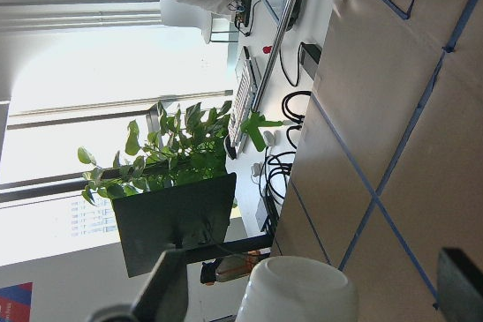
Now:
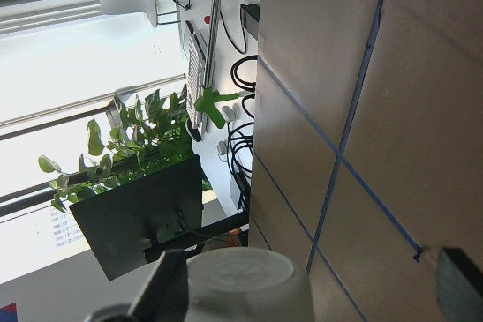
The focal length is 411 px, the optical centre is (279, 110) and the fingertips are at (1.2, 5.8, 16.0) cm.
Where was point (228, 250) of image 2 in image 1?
[293, 258]
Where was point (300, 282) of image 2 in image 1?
[352, 291]
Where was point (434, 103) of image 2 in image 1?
[473, 167]
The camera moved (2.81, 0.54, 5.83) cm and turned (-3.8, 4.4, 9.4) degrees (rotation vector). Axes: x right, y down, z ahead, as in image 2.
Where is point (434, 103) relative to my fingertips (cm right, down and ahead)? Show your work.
Same point in image 1: (473, 167)
Lens distortion: small
Without the rotation = (473, 167) rotated by (3.8, -4.4, -9.4) degrees = (439, 109)
Parallax in y = 109 - 103 = 6 px, too small to triangulate
Depth ~ 37.4 cm
Right of the camera = (x - centre x) * depth / focal length = (434 - 279) * 37.4 / 411 = 14.1 cm
Down from the camera = (y - centre y) * depth / focal length = (103 - 110) * 37.4 / 411 = -0.6 cm
From the fingertips = (right, down, depth) - fingertips = (14.1, -0.6, 37.4) - (1.2, 5.8, 16.0) = (12.9, -6.4, 21.4) cm
Would the fingertips close on that exact spot? no
